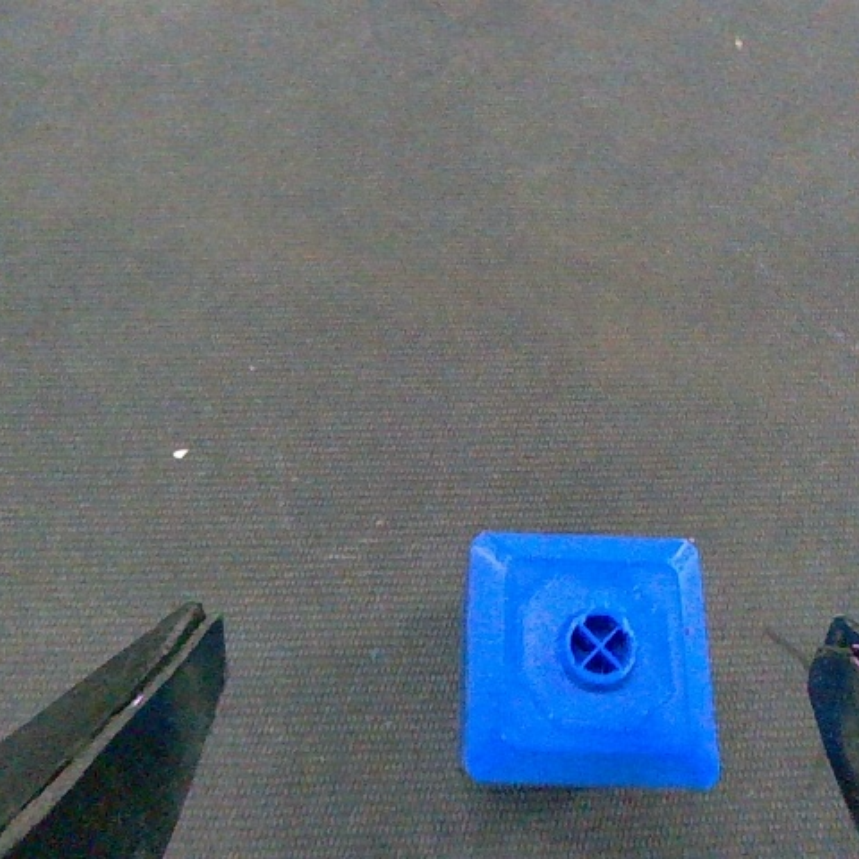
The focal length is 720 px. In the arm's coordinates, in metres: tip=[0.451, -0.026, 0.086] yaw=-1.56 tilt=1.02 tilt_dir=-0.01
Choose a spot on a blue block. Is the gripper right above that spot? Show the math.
Blue block: pixel (591, 661)
Spot straight below the gripper: (510, 658)
Offset right in the picture ≈ 0.014 m
Offset up in the picture ≈ -0.001 m
Picture right, in the arm's axes = (cos(yaw), sin(yaw)) = (cos(-1.56), sin(-1.56)) = (0.011, -1.000)
Picture up, in the arm's axes = (-sin(yaw), cos(yaw)) = (1.000, 0.011)
Move = offset right × picture right + offset up × picture up = 0.014 × (0.011, -1.000) + (-0.001) × (1.000, 0.011) = (-0.001, -0.014) m
Target = tip + move = (0.451, -0.026) + (-0.001, -0.014) = (0.450, -0.040) m
Distance to move = √((-0.001)² + (-0.014)²) = 0.014 m
Lined up (within 0.02 m)? 0.014 < 0.02, so yes
